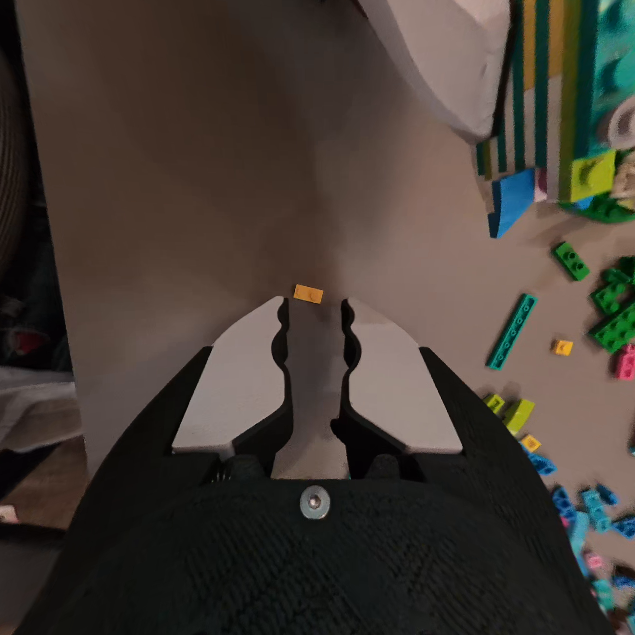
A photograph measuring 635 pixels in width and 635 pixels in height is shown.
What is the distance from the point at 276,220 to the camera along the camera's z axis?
0.151 m

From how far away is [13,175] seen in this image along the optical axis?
18.5 centimetres

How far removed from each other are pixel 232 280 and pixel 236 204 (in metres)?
0.042

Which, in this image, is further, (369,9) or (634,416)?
(634,416)

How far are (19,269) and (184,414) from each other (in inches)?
10.38

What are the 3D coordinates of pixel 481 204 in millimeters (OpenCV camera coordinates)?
(92, -64, 150)

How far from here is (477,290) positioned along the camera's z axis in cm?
15.8

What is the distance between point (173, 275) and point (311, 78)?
130 millimetres

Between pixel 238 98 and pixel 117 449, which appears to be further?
pixel 238 98

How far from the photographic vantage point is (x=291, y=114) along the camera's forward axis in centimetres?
14.2

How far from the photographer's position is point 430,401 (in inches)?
2.92

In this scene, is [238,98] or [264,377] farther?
[238,98]

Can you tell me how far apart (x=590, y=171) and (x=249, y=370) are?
0.093m

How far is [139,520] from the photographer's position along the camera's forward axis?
0.051 m

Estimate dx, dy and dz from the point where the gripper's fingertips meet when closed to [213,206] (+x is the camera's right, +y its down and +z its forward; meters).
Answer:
(-0.058, -0.054, 0.005)

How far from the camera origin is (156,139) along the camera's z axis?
0.470 feet

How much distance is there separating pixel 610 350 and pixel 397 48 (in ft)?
0.655

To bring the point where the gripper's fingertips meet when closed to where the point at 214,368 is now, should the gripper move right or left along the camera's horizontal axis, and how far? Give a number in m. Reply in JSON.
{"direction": "left", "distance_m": 0.032}

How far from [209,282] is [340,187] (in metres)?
0.093

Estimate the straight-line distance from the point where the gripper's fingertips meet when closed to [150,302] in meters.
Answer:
0.099

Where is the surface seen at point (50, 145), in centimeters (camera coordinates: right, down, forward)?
(-14.4, -9.3, 14.3)

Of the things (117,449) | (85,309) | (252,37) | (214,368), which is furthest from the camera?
(85,309)

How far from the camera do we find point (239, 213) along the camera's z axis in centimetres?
15.0

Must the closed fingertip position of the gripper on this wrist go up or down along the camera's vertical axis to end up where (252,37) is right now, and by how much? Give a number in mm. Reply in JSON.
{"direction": "up", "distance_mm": 135}

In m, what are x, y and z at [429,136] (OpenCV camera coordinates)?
(0.060, -0.098, 0.144)

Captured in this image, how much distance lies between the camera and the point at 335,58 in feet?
0.451

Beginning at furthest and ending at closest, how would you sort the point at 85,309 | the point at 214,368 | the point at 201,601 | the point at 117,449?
the point at 85,309 → the point at 214,368 → the point at 117,449 → the point at 201,601
